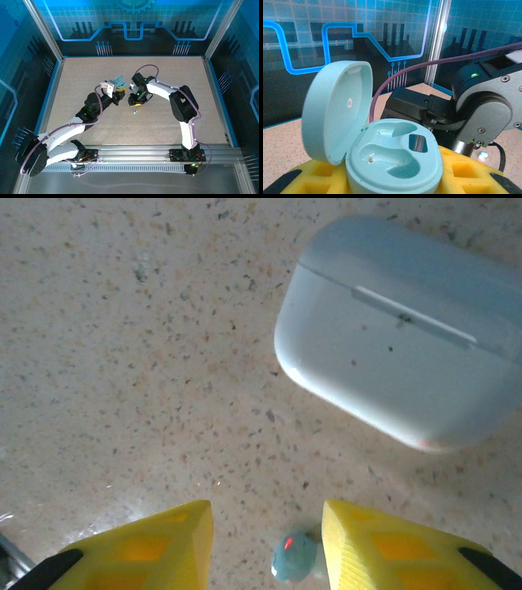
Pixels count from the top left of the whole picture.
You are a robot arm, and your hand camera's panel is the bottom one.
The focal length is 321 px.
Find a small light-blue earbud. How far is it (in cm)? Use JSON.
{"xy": [294, 557], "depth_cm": 12.6}
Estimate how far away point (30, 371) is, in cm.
17.5
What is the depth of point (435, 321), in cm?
6.5
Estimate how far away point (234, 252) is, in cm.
10.0
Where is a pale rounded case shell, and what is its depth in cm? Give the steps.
Pixel: (400, 329)
Opposite edges: (373, 426), (443, 244)
Size in the image = sqrt((443 - 373)**2 + (426 - 244)**2) = 195 px
True size ~ 4.3 cm
Depth = focal length * true size / size in the image = 321 * 4.3 / 195 = 7.1 cm
